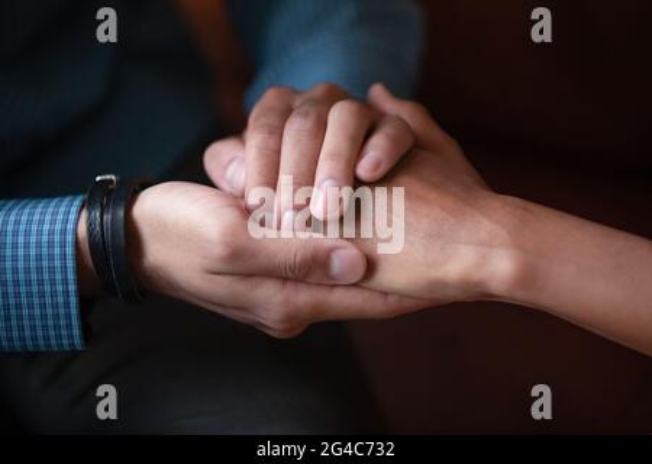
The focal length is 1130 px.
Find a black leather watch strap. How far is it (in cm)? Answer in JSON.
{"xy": [120, 238], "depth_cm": 59.9}
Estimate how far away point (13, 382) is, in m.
0.667
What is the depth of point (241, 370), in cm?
66.4
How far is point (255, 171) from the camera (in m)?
0.619
